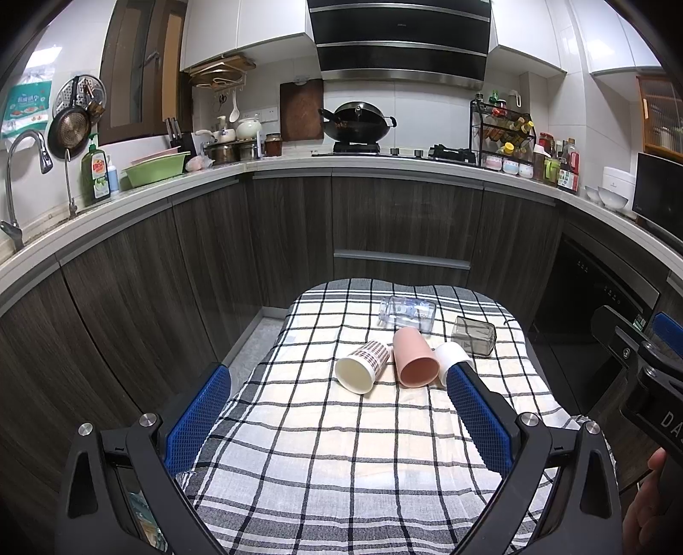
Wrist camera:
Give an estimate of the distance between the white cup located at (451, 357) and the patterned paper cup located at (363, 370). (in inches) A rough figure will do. about 6 inches
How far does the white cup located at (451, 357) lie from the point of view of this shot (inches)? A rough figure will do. about 16 inches
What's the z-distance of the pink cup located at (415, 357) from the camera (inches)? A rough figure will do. about 16 inches
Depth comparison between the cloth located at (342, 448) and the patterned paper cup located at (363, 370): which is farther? the patterned paper cup
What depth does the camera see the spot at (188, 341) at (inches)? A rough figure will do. about 31 inches
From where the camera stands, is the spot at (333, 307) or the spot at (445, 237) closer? the spot at (333, 307)
